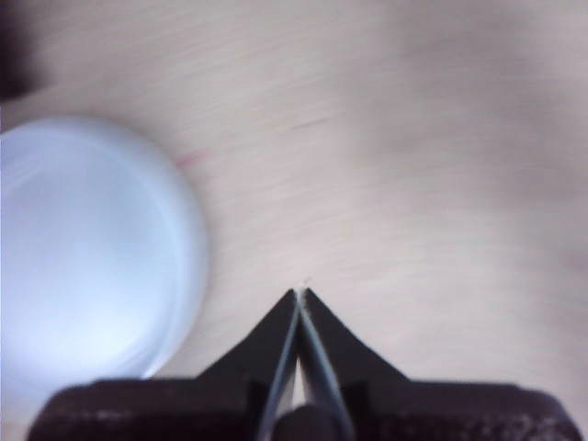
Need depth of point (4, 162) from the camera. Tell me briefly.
It's about 314 mm away.
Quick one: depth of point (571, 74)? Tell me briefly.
Estimated at 284 mm.
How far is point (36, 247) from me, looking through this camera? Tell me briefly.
About 308 mm.
